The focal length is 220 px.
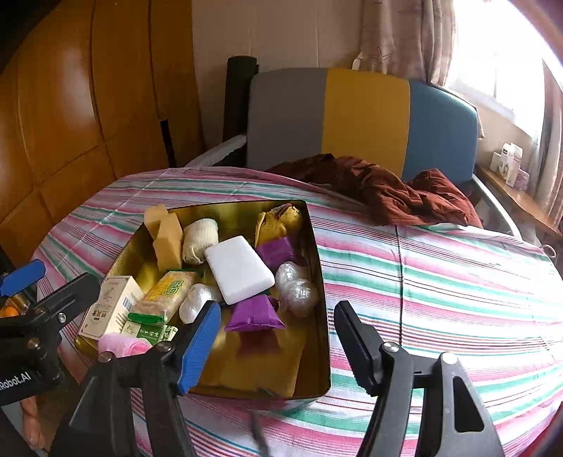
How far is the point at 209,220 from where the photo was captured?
32.7 cm

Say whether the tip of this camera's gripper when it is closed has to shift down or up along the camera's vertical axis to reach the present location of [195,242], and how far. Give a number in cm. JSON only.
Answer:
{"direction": "up", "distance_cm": 4.1}

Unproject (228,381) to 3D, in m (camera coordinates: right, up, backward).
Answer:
(-0.048, -0.136, -0.181)

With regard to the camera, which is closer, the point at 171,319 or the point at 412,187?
the point at 171,319

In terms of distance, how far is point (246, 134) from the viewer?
97.2cm

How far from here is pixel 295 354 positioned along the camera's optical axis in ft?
0.667

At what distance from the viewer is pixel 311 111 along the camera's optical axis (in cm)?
80.4

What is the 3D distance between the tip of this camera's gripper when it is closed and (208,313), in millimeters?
48

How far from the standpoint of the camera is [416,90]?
0.592m

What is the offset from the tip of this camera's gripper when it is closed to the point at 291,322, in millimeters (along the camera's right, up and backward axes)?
(15, -51, -102)

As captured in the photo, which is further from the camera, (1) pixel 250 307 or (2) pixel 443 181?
(2) pixel 443 181

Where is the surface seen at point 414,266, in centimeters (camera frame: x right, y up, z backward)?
(21.4, -3.3, -28.4)

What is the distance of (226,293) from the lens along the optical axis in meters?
0.212

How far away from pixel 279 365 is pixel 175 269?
18.5cm

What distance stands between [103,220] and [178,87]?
103.7 cm

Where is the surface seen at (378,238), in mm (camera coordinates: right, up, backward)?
(171, 11, -333)

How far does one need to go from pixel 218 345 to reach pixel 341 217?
295mm

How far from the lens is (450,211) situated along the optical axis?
33.5cm

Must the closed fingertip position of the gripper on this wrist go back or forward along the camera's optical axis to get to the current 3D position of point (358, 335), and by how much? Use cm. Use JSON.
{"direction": "back", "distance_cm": 4.7}

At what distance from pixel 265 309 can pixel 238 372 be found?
0.074 meters

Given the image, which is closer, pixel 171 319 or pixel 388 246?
pixel 171 319

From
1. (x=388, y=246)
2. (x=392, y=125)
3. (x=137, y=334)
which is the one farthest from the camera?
(x=392, y=125)

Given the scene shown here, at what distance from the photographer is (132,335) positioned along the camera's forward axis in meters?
0.176

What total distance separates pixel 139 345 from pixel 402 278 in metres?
0.324

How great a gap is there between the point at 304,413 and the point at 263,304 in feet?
0.385

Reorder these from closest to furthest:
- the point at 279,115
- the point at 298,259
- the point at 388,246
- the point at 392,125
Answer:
the point at 298,259
the point at 388,246
the point at 392,125
the point at 279,115

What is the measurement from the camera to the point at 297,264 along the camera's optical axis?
258 mm
